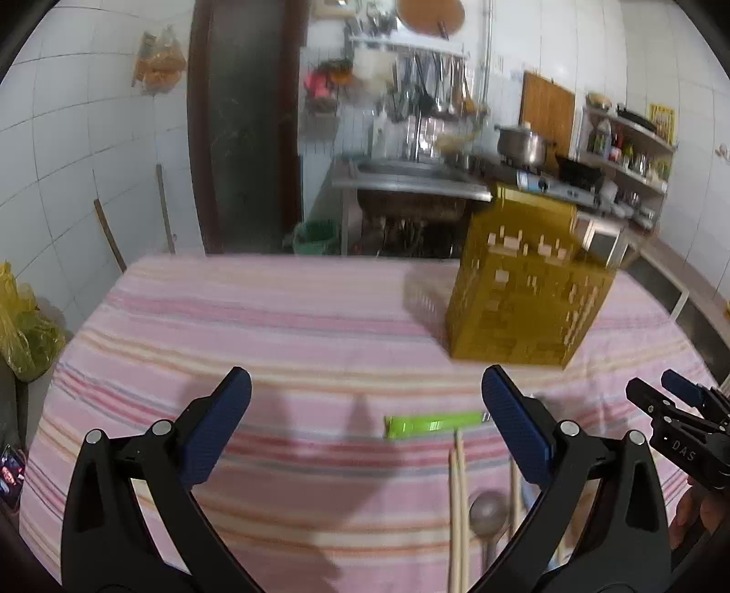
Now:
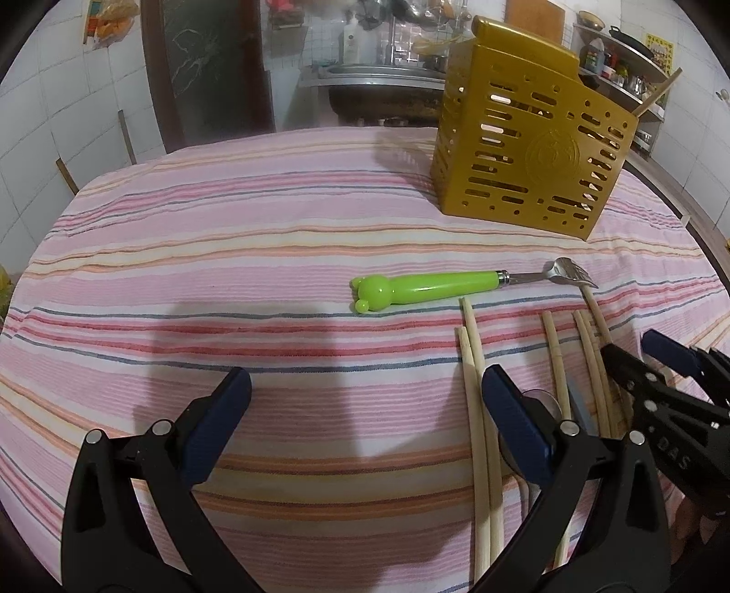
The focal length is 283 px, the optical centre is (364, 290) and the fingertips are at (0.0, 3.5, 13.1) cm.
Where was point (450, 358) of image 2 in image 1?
[444, 468]
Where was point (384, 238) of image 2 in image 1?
[407, 385]
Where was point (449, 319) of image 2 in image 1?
[446, 443]
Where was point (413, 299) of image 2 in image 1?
[425, 431]
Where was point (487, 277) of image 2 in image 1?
[477, 416]
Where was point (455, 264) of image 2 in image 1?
[456, 405]
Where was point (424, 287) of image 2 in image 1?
[433, 424]
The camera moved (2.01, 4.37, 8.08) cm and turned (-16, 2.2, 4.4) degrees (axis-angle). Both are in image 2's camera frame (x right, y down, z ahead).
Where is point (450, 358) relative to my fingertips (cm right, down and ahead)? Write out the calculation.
In image 1: (444, 468)
Lens distortion: too large to triangulate
Estimated depth: about 12.6 cm
Right of the camera: about 4.1 cm
Down from the camera: about 3.2 cm
Offset = (right, down, depth) - fingertips = (4.1, 3.2, 12.6) - (0.0, 3.5, 13.1) = (4.1, -0.3, -0.5) cm
Would the fingertips close on that exact spot? maybe
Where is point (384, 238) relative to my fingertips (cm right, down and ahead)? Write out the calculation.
In image 1: (407, 385)
Lens distortion: too large to triangulate
Estimated depth: about 17.4 cm
Right of the camera = (x - centre x) * depth / focal length = (384 - 364) * 17.4 / 283 = 1.2 cm
Down from the camera = (y - centre y) * depth / focal length = (238 - 290) * 17.4 / 283 = -3.2 cm
Offset = (right, down, depth) - fingertips = (1.2, -3.2, 17.4) - (0.0, 3.5, 13.1) = (1.2, -6.7, 4.3) cm
Would the fingertips close on that exact spot? no
